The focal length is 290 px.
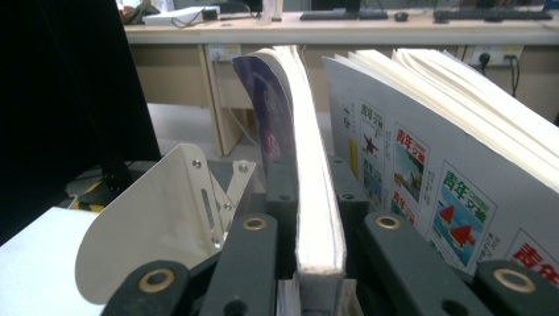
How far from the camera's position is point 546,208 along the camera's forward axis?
0.07 meters

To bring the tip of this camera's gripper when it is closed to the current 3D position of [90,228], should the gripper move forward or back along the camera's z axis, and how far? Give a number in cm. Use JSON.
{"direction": "forward", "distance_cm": 7.5}

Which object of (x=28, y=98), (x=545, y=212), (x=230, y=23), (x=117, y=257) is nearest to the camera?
(x=545, y=212)

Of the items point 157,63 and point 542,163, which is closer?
point 542,163

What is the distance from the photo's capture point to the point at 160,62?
1.51 m

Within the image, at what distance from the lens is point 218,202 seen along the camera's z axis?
309mm

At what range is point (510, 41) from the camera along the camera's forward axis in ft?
3.65

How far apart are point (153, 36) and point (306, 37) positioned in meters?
0.78

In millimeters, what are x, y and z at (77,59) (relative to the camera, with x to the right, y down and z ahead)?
(-837, -410, 1176)

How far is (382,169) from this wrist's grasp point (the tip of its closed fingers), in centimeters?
6.6

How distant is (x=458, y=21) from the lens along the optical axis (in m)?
1.24

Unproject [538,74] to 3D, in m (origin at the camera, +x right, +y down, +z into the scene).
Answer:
(1.058, -0.345, 1.162)

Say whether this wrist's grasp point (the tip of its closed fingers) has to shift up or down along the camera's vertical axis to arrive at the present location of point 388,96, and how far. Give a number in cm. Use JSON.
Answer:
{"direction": "up", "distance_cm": 3.5}

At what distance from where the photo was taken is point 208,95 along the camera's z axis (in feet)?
5.09

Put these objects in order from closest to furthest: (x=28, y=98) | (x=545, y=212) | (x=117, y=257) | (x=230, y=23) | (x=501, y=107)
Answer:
(x=545, y=212), (x=501, y=107), (x=117, y=257), (x=28, y=98), (x=230, y=23)

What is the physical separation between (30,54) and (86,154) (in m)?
0.51

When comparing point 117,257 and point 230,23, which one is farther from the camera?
point 230,23

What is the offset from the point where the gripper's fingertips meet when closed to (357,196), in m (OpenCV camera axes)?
(0.013, 0.004, -0.033)

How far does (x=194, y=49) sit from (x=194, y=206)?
1.31 m

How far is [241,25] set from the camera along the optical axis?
4.628 feet

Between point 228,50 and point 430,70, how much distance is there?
4.530 feet

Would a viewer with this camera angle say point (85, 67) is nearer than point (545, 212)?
No

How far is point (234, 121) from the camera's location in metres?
1.77

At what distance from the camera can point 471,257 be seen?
0.10m

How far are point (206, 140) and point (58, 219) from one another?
5.038 ft

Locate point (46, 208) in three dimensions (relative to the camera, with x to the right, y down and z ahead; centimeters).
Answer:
(-106.1, 22.8, 129.8)

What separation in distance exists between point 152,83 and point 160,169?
1537 mm
